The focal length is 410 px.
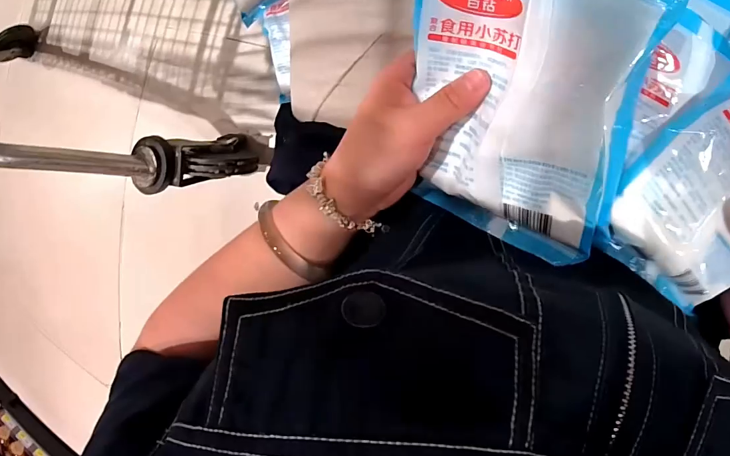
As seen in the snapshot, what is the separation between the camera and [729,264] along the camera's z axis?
0.639 ft

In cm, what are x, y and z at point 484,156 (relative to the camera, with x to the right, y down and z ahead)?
(6.3, -3.9, 21.3)

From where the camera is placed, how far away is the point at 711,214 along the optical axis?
0.198 metres

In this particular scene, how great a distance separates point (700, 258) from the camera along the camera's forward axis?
8.08 inches

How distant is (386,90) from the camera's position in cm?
22.1

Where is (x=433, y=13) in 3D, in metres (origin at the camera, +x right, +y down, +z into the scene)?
(0.032, -0.115, 0.195)

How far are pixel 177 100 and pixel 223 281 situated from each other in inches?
17.45

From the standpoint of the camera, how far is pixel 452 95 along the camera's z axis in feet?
0.683

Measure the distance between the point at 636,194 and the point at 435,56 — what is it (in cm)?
14.6

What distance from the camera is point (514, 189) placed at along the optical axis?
0.216m

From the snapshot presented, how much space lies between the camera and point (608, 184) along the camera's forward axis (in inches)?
8.07

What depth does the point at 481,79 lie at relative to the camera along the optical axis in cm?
20.4

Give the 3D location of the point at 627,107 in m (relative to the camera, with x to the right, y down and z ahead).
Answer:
(0.141, -0.071, 0.186)

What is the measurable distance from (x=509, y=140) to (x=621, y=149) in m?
0.075

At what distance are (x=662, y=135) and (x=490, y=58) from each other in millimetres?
115

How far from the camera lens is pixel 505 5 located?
0.178 metres
